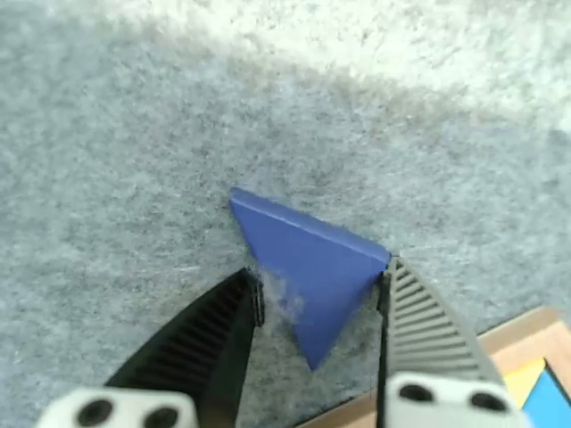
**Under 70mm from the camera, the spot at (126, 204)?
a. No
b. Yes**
a.

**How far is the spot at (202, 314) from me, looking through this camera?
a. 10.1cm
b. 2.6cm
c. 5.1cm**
a.

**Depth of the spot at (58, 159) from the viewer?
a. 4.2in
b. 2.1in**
a.

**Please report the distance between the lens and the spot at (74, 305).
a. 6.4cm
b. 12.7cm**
b.

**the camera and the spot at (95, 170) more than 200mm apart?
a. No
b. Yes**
a.

